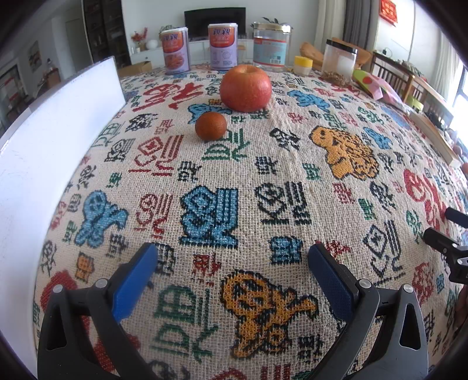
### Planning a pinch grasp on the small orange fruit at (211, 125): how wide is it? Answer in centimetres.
3 centimetres

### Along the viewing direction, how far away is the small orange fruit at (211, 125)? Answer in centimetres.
17 centimetres

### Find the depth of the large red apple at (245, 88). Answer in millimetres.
185 millimetres

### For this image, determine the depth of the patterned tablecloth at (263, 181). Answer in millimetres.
150 millimetres

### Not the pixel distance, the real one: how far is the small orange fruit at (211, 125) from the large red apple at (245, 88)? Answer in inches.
3 inches

